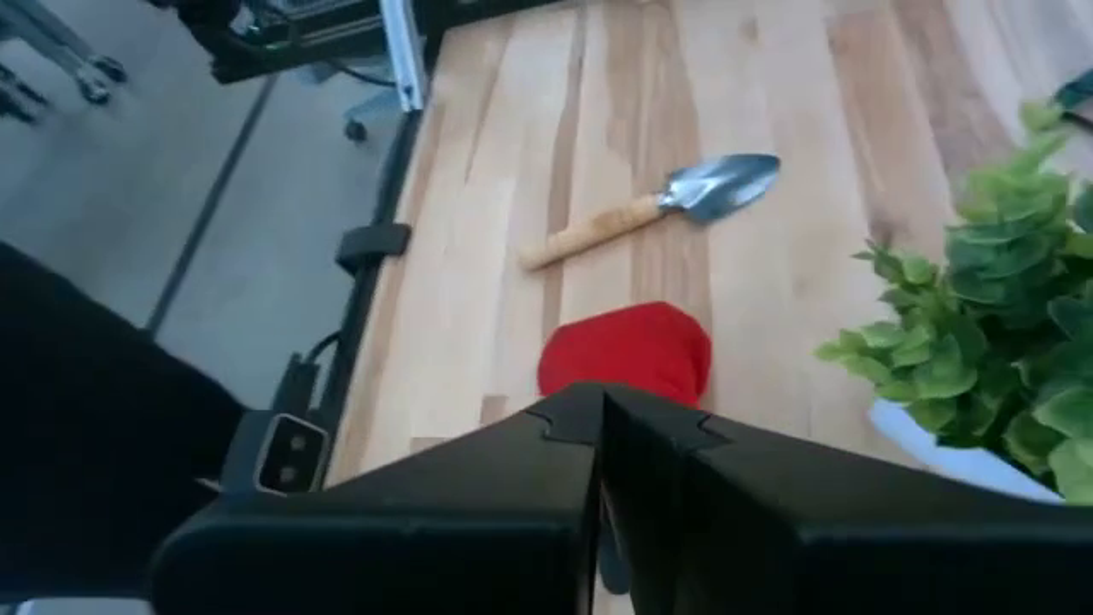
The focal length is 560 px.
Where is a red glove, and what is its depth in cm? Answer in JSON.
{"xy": [639, 347], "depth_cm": 27.4}
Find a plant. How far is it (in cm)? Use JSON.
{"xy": [981, 357], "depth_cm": 15.7}
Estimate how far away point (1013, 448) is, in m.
0.16
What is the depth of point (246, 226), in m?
1.90
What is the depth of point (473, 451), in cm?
6.0
